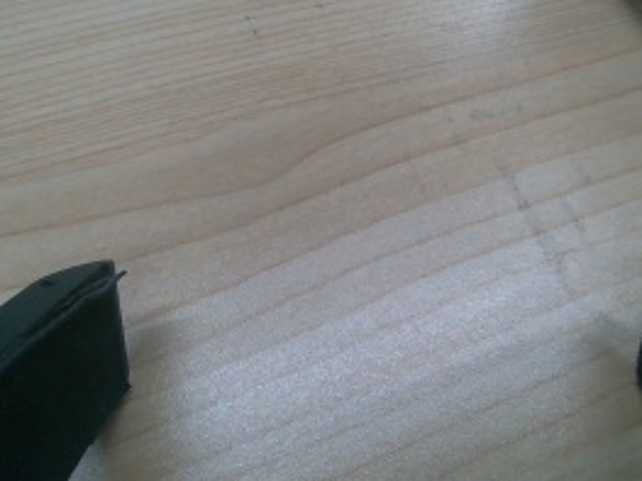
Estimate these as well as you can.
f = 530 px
the point at (x=452, y=150) depth value = 13 cm
the point at (x=47, y=428) or the point at (x=137, y=86) nearer camera = the point at (x=47, y=428)
the point at (x=242, y=452) depth value = 10 cm
the point at (x=640, y=28) z distance from camera = 14 cm
